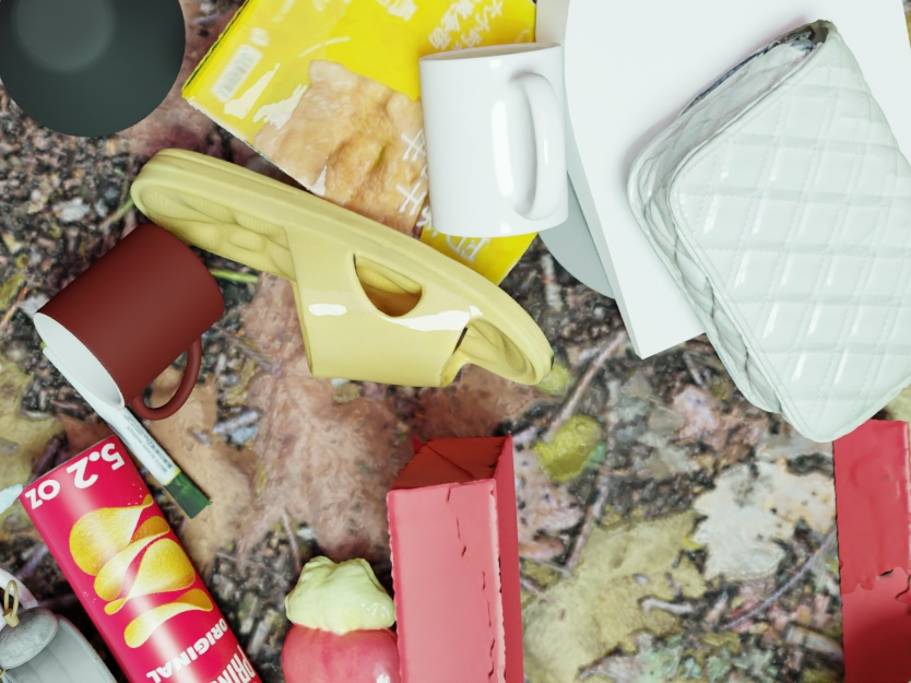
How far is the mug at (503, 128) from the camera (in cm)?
51.6
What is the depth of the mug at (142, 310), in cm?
58.8
